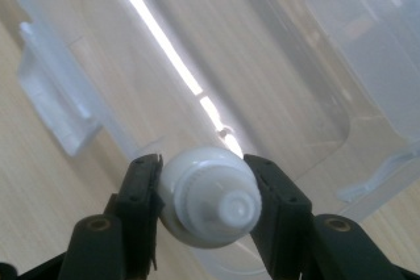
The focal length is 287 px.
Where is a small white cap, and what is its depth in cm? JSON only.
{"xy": [211, 197], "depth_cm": 7.6}
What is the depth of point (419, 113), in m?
0.269
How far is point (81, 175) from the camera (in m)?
0.248
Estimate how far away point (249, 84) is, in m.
0.259
